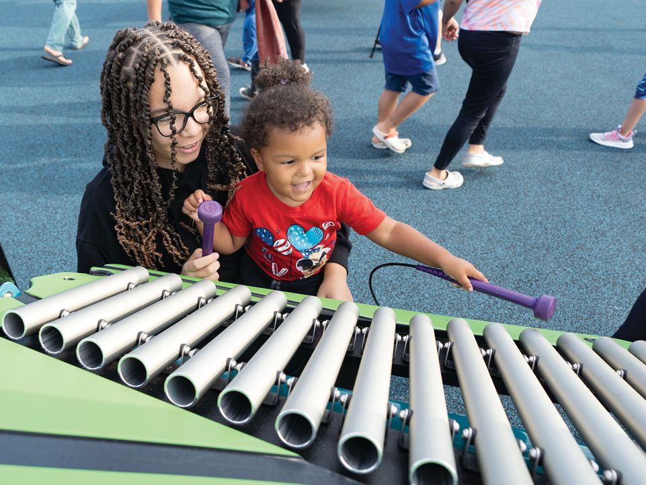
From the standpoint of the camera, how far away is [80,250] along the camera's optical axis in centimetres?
126

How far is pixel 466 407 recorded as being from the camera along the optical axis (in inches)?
27.6

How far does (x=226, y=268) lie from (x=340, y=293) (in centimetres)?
33

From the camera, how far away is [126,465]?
0.55 metres

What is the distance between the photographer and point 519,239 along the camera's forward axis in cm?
239

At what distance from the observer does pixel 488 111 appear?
9.17 feet

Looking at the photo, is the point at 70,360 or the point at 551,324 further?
the point at 551,324

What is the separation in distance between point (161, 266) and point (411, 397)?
0.84 metres

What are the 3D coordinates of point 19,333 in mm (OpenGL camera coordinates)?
(-441, -132, -756)

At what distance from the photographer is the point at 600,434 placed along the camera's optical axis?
61cm

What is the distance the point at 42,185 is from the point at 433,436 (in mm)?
2730

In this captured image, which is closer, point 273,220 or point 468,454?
point 468,454

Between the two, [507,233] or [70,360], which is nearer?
[70,360]

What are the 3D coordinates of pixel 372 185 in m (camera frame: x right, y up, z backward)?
(0.28, 0.32, -2.83)

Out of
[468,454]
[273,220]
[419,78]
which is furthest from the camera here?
[419,78]

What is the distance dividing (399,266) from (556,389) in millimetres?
1489

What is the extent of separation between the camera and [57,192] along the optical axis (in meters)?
2.66

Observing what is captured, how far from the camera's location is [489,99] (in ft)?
8.25

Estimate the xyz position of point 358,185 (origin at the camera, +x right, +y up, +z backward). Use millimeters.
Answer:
(197, 311, -2815)

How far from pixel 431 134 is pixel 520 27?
119cm

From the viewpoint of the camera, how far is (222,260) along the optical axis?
4.80 ft

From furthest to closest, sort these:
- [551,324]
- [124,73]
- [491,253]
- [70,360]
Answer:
1. [491,253]
2. [551,324]
3. [124,73]
4. [70,360]

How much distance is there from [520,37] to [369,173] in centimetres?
104
